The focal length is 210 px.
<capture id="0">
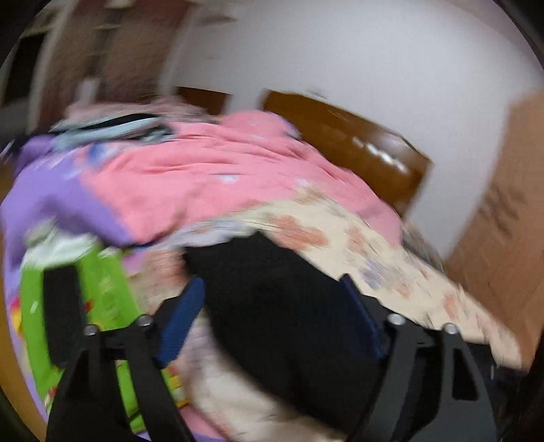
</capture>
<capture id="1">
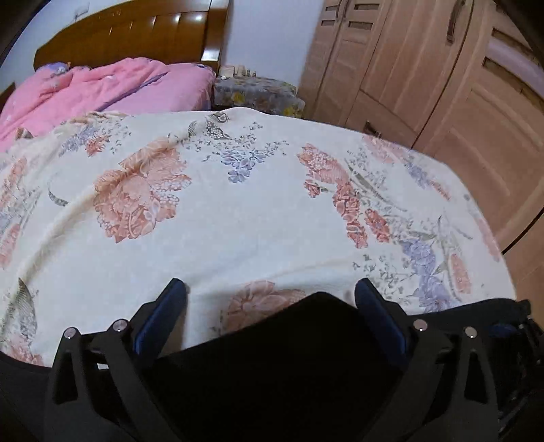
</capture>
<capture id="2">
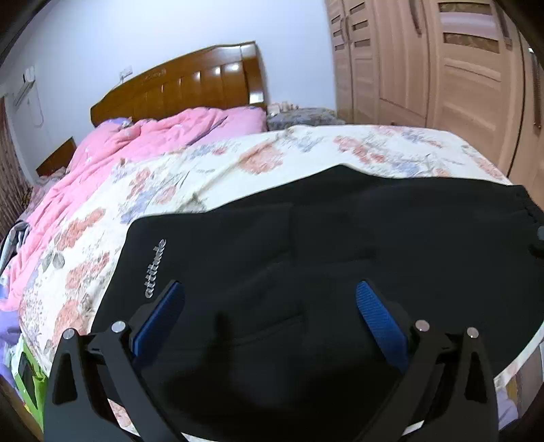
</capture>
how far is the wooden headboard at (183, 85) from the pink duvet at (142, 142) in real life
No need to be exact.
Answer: around 77cm
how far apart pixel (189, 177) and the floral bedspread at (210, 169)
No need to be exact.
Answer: around 5cm
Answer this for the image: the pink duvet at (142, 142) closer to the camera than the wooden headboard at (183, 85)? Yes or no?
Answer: yes
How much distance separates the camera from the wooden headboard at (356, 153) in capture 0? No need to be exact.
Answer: around 158cm
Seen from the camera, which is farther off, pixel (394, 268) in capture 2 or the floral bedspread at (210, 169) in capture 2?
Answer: the floral bedspread at (210, 169) in capture 2
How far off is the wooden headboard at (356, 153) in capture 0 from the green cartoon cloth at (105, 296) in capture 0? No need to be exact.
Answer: around 180cm
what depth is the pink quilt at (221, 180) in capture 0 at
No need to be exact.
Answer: around 58cm
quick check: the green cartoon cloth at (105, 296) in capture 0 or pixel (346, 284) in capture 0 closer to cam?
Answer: pixel (346, 284) in capture 0
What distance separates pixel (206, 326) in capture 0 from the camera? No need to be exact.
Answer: around 17cm
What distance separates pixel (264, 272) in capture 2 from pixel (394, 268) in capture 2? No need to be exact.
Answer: around 11cm
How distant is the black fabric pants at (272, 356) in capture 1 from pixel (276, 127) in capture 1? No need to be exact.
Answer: around 24cm
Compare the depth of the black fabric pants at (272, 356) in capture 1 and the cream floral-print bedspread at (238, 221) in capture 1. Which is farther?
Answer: the cream floral-print bedspread
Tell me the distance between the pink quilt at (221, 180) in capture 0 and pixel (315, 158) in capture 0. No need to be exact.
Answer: around 99cm
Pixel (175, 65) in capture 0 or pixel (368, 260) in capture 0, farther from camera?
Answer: pixel (175, 65) in capture 0
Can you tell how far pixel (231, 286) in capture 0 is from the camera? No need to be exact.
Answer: around 20cm
